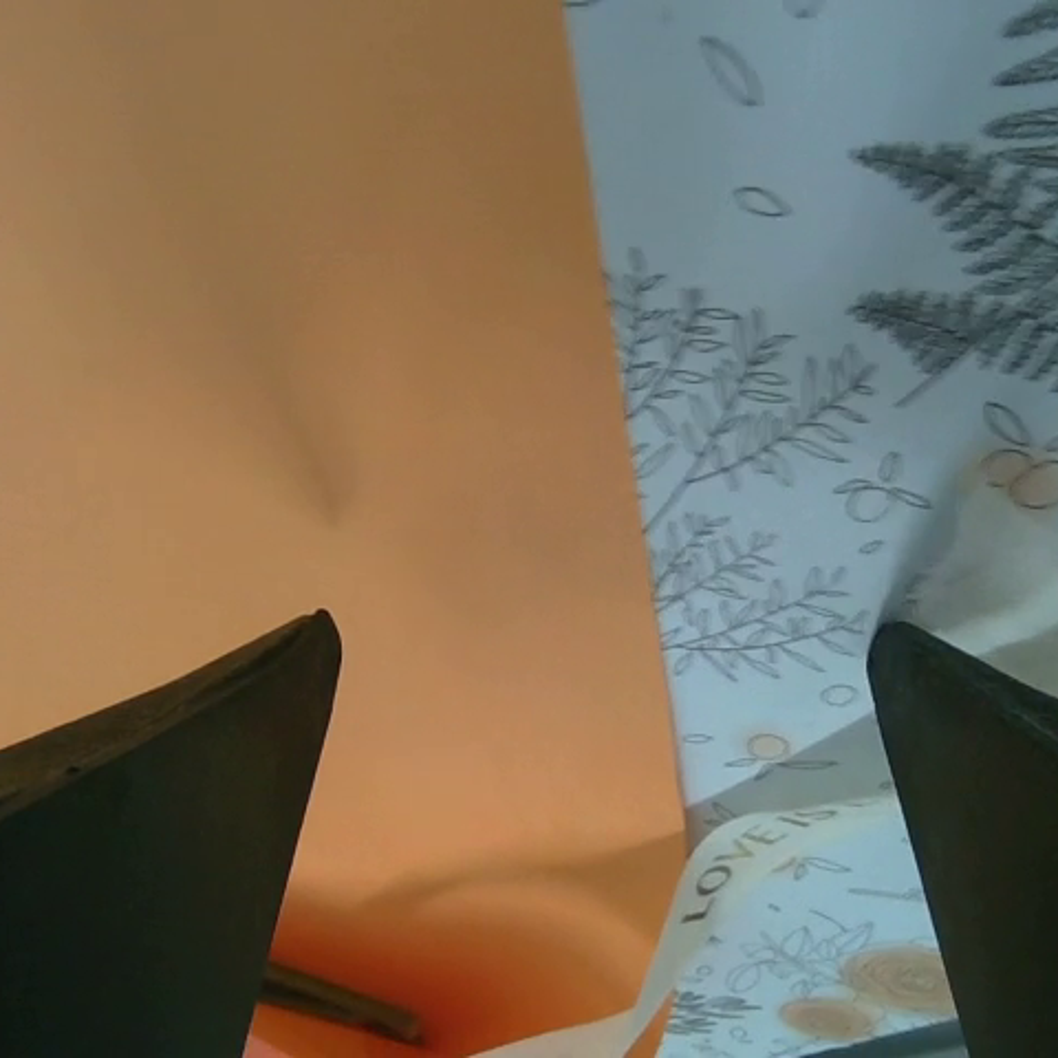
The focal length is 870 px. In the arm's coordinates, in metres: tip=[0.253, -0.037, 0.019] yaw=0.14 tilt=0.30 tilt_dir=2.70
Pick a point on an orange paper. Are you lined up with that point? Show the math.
Orange paper: pixel (256, 340)
Spot straight below the gripper: (615, 597)
Error right in the picture ~ -0.057 m
Error up in the picture ~ 0.044 m
Picture right, in the arm's axes = (cos(yaw), sin(yaw)) = (cos(0.14), sin(0.14)) = (0.990, 0.140)
Picture up, in the arm's axes = (-sin(yaw), cos(yaw)) = (-0.140, 0.990)
Move = error right * picture right + error up * picture up = -0.057 * (0.990, 0.140) + 0.044 * (-0.140, 0.990) = (-0.063, 0.036) m
Goal = tip + move = (0.253, -0.037) + (-0.063, 0.036) = (0.190, -0.001) m
Length of the move = sqrt((-0.063)**2 + 0.036**2) = 0.073 m
Lined up (within 0.02 m)? 0.073 >= 0.02, so no
